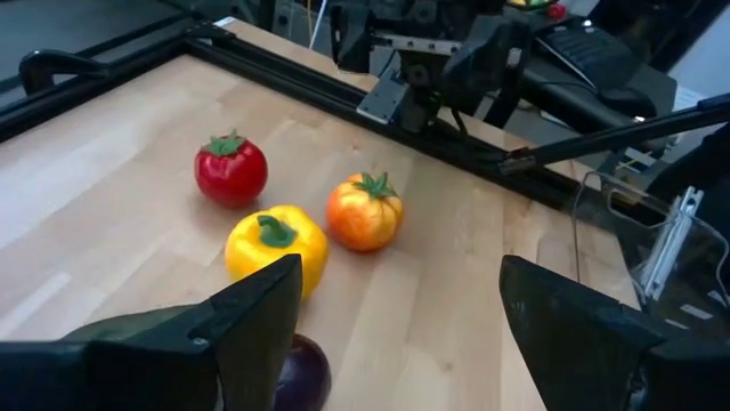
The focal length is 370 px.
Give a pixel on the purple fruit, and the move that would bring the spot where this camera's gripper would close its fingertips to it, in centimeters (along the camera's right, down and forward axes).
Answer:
(299,370), offset (-5.4, 8.3, 12.5)

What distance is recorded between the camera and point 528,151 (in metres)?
0.515

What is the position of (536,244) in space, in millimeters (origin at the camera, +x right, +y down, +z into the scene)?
(218, 46, 478)

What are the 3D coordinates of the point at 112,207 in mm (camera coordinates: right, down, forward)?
(-238, -2, 340)

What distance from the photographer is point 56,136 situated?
1.243ft

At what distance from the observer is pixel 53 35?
203.8 centimetres

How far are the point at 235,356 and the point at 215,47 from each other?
60.9 centimetres

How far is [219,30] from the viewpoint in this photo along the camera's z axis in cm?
59.8

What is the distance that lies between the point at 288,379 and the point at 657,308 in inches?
18.71

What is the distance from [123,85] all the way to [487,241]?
500mm

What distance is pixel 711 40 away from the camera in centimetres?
242.2

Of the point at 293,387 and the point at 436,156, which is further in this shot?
the point at 436,156

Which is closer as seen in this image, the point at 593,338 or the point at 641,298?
the point at 593,338

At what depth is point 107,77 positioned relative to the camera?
17.46 inches

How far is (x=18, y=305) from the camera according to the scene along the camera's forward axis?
0.264 m

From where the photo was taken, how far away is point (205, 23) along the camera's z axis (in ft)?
1.968

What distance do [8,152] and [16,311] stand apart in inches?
7.11

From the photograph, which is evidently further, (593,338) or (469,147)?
(469,147)
